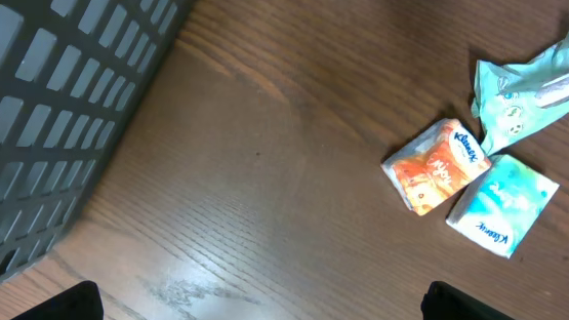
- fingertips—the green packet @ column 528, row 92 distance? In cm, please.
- 29.2 centimeters
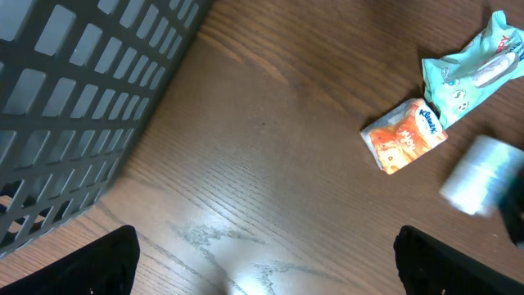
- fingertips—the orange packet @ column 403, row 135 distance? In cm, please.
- 23.3 centimeters
